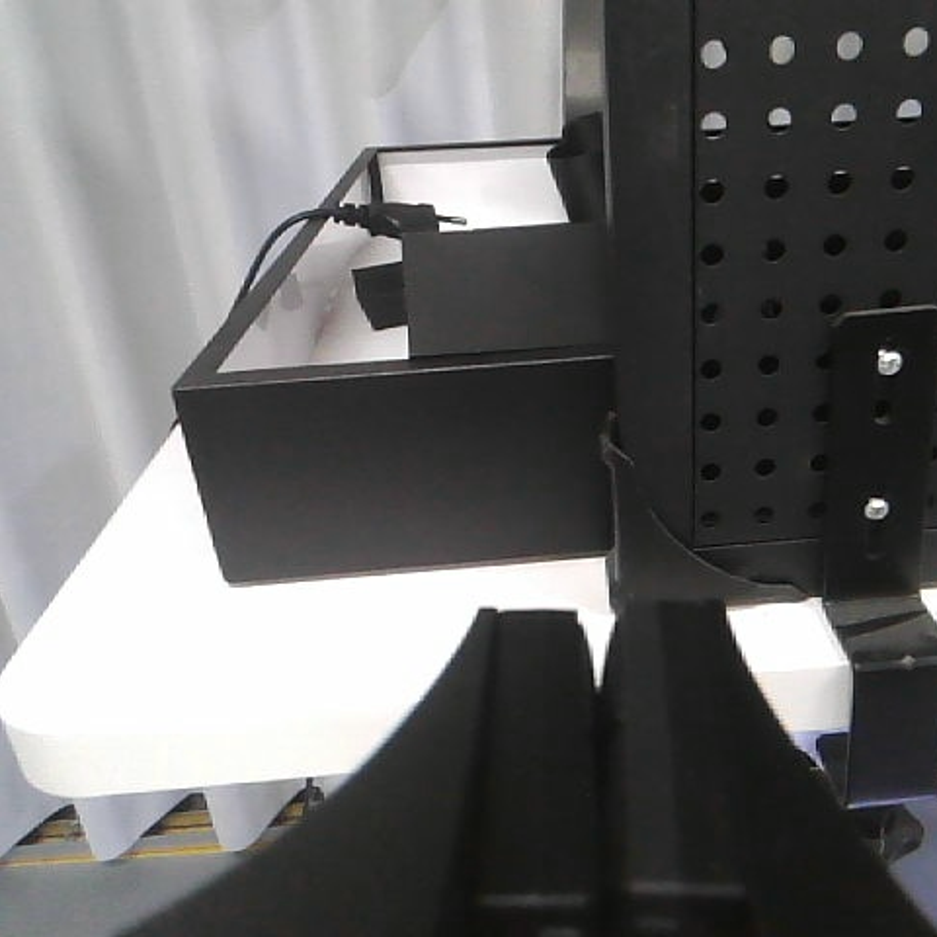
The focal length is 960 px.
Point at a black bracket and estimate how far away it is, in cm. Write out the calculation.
Location: (887, 350)
Edges: (885, 804), (898, 308)
Apparent size = √((898 − 885)² + (804 − 308)²) = 496 px
Physical size ≈ 14.5 cm
Depth = focal length × physical size / apparent size = 960 × 14.5 / 496 = 28.1 cm
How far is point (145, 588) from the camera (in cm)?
32.1
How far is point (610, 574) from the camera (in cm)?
30.2
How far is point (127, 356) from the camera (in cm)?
97.9
